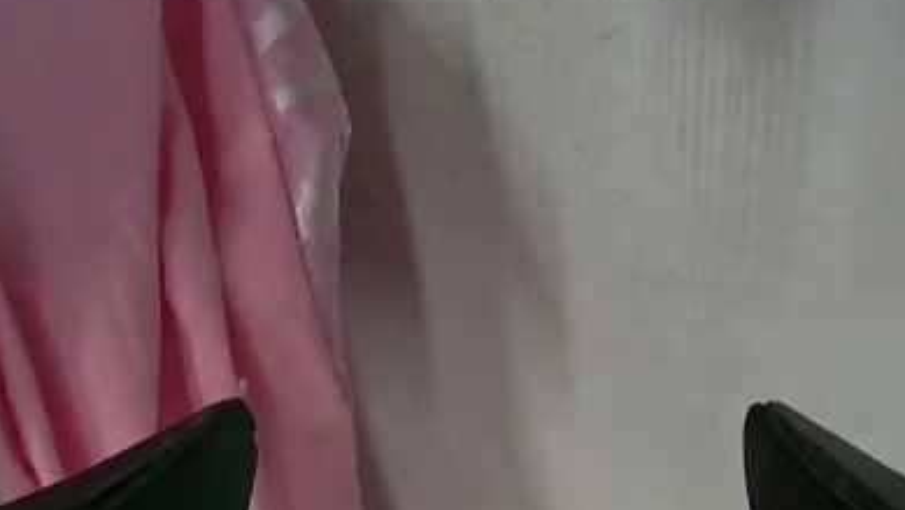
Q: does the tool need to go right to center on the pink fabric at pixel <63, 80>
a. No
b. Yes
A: a. No
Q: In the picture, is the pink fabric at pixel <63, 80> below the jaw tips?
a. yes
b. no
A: b. no
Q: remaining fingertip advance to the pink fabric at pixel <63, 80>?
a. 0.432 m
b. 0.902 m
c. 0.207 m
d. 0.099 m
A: d. 0.099 m
